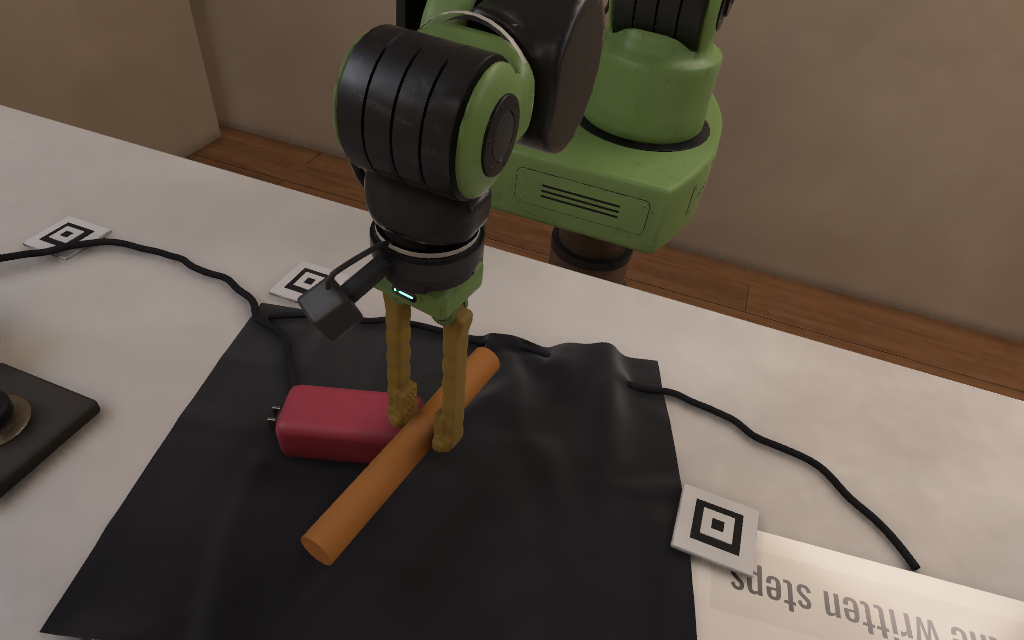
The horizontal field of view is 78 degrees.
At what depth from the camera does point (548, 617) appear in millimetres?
472

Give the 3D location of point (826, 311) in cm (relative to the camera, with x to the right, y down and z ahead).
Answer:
(97.6, -2.6, 197.7)

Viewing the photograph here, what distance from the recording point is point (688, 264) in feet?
6.904

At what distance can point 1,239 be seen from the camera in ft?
2.459

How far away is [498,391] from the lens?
2.053 ft

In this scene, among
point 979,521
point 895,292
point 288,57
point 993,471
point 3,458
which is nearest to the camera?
point 3,458

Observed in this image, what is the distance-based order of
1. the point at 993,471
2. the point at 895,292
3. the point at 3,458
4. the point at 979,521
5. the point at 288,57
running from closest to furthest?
the point at 3,458 < the point at 979,521 < the point at 993,471 < the point at 895,292 < the point at 288,57

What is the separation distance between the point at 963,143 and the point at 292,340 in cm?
180.5

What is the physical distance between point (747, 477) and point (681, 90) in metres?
0.501

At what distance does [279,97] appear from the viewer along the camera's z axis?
2.377 metres

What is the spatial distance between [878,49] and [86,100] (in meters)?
2.237

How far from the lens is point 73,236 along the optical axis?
0.754 metres

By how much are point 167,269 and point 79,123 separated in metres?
1.593

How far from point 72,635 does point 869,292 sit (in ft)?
7.074

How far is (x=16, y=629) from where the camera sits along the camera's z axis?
1.437 ft

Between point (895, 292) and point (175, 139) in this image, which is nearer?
point (895, 292)

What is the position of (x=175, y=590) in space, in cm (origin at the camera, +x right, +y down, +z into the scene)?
(-24.5, 19.7, 46.4)

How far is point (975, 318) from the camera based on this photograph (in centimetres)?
194.7

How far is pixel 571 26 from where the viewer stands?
1.152 feet

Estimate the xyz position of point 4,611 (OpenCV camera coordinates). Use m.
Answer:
(-0.355, 0.204, 0.446)

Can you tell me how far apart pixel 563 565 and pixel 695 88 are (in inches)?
24.59

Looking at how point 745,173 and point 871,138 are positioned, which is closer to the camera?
point 871,138

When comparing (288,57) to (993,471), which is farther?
(288,57)
